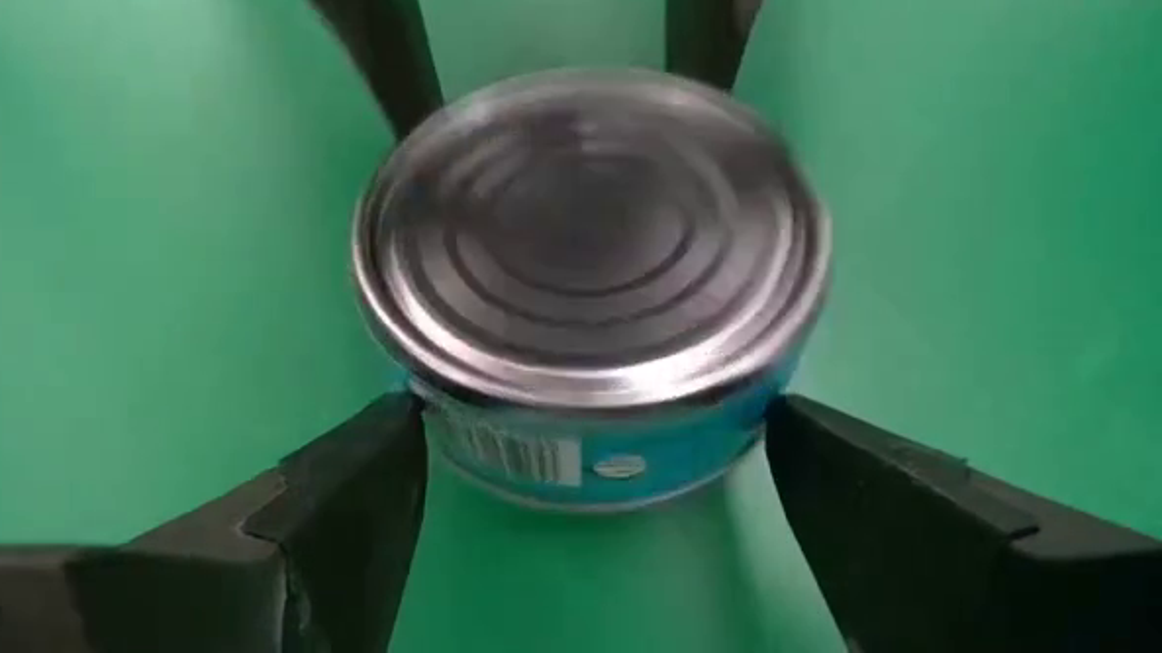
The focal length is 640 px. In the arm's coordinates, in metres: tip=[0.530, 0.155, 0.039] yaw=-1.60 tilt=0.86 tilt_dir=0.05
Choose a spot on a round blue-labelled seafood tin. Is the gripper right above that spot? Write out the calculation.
Round blue-labelled seafood tin: pixel (594, 228)
Where the gripper would land: (605, 411)
Offset right in the image ≈ -0.001 m
Offset up in the image ≈ 0.023 m
Image right, in the arm's axes = (cos(yaw), sin(yaw)) = (cos(-1.60), sin(-1.60)) = (-0.029, -1.000)
Image up, in the arm's axes = (-sin(yaw), cos(yaw)) = (1.000, -0.029)
Move = offset right × image right + offset up × image up = -0.001 × (-0.029, -1.000) + 0.023 × (1.000, -0.029) = (0.023, 0.000) m
Goal = tip + move = (0.530, 0.155) + (0.023, 0.000) = (0.553, 0.155) m
Length of the move = √(0.023² + 0.000²) = 0.023 m
Lined up (within 0.02 m)? 0.023 ≥ 0.02, so no
